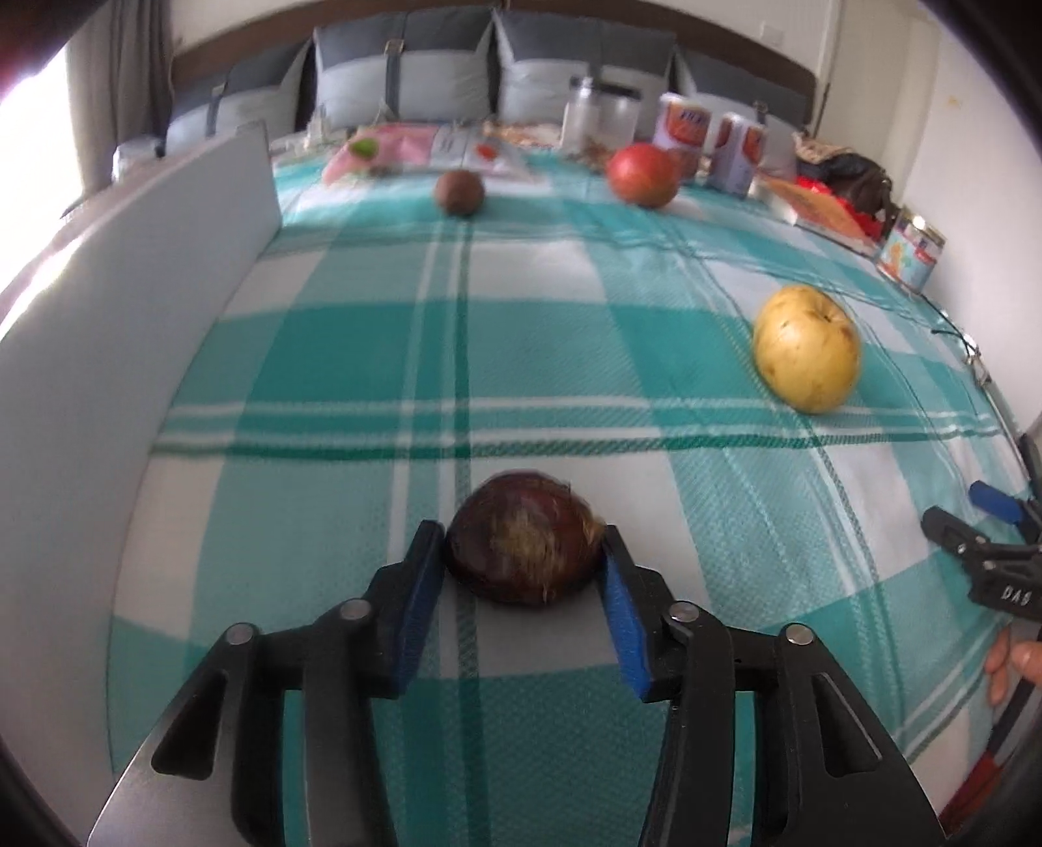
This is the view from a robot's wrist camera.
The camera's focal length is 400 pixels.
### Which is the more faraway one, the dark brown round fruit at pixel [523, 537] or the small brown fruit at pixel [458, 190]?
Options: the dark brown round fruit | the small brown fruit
the small brown fruit

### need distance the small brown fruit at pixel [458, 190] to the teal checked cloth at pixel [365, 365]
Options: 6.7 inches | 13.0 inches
6.7 inches

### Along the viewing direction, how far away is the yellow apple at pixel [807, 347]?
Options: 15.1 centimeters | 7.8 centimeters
15.1 centimeters

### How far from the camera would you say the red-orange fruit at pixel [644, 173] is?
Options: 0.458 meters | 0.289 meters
0.289 meters

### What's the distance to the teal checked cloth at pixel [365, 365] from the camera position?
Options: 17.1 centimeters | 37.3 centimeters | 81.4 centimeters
17.1 centimeters

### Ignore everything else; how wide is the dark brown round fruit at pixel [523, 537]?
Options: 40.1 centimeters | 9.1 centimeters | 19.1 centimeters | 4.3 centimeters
4.3 centimeters

